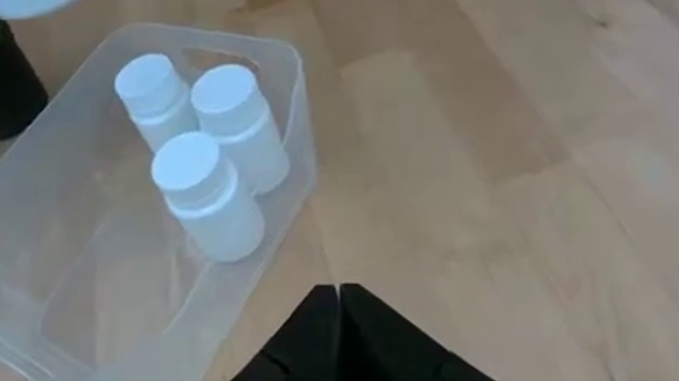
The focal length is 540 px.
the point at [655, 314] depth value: 247 mm
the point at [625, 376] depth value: 233 mm
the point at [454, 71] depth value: 354 mm
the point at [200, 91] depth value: 280 mm
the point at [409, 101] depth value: 347 mm
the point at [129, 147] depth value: 370 mm
